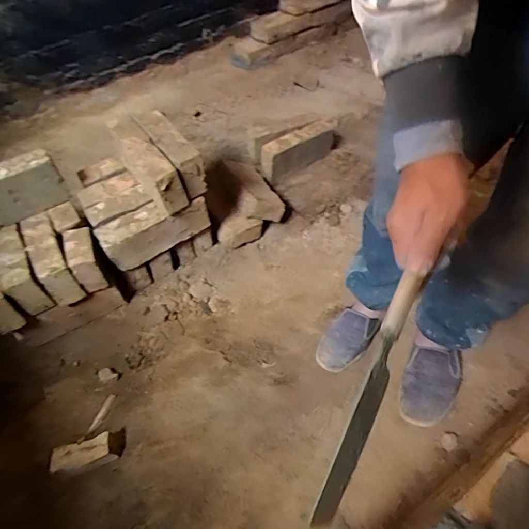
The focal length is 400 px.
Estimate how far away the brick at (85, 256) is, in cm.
87.5
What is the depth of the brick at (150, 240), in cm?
90.8
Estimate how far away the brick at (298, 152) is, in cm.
125.0
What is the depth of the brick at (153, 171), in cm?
86.6
